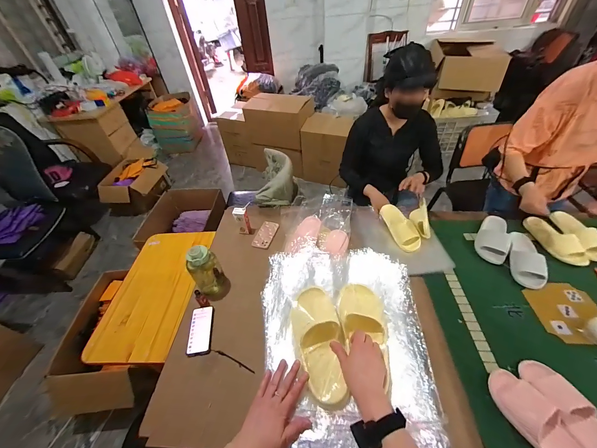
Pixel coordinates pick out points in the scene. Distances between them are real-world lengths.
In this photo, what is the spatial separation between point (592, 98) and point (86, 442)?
8.649 ft

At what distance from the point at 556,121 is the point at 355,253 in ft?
3.257

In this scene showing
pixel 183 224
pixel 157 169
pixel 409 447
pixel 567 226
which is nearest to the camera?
pixel 409 447

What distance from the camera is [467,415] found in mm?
688

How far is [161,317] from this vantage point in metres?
0.961

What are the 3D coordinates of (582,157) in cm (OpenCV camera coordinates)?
(118.4, -27.7, 106.0)

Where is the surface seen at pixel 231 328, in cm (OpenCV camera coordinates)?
(-31.1, 48.5, 118.1)

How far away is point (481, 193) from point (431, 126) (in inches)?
22.56

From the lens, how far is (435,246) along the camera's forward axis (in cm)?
107.4

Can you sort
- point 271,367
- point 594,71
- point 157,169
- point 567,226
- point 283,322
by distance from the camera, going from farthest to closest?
point 157,169
point 567,226
point 594,71
point 283,322
point 271,367

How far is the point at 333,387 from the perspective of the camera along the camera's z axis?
0.507 meters

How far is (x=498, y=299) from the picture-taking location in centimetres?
94.2

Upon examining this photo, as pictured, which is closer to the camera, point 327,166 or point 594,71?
point 594,71

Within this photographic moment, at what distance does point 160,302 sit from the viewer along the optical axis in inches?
39.62

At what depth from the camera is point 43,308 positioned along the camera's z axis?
178.3 centimetres

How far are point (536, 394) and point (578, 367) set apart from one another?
0.787 ft

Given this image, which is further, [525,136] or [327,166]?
[327,166]

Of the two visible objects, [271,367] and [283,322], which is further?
[283,322]

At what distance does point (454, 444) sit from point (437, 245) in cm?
65.5

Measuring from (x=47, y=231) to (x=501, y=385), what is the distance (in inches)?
94.40

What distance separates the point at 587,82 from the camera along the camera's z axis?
35.54 inches

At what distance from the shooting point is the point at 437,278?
3.320 ft

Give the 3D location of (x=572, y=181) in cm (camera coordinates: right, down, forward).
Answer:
(124.1, -19.5, 115.3)
